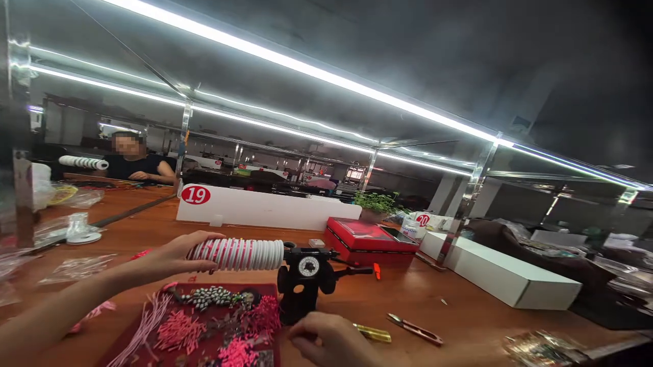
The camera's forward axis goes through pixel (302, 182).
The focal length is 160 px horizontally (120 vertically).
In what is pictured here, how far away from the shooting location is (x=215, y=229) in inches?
26.30

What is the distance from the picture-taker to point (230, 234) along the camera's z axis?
0.636 meters

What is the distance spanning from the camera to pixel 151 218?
2.238 feet

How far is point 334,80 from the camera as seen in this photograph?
37.8 cm

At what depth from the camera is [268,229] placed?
0.764 m

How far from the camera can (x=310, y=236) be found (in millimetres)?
742

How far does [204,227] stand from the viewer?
2.186 feet

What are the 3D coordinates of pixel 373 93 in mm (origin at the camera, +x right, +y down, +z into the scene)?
(176, -293, 403)

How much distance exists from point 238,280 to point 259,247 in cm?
20.8

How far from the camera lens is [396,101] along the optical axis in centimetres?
42.6

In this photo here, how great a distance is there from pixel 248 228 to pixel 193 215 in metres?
0.235

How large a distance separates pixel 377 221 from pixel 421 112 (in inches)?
27.98

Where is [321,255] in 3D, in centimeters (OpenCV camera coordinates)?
(4.3, 22.3, 37.0)

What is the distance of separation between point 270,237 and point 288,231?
115 mm

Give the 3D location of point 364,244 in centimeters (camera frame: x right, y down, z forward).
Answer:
(21.7, 29.3, 57.5)

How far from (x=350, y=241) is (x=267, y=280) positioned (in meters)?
0.313

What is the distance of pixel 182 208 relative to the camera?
660 millimetres
